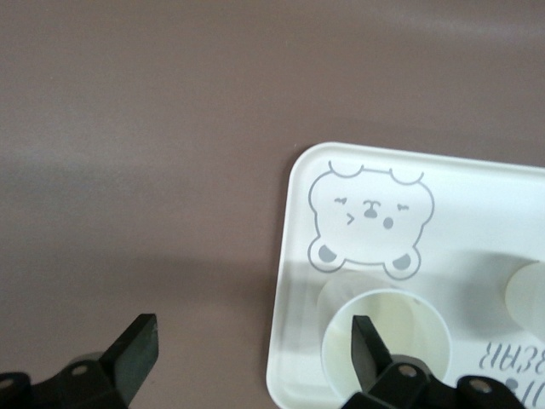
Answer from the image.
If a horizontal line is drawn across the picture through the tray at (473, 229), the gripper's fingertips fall below it.
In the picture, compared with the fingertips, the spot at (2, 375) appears lower.
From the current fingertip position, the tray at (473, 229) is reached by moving 17 cm right, 4 cm up and 11 cm forward.
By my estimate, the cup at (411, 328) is 23 cm from the camera.
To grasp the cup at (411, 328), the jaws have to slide right.
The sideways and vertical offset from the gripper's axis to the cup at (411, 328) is 11 cm right and 3 cm down.
